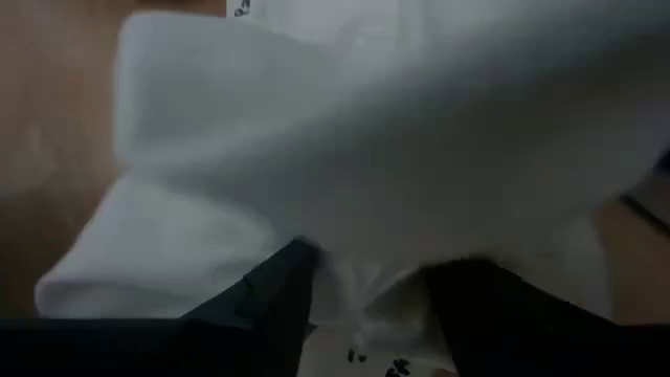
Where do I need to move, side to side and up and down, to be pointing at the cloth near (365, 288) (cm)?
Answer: Left: 0.2 cm and down: 0.5 cm.
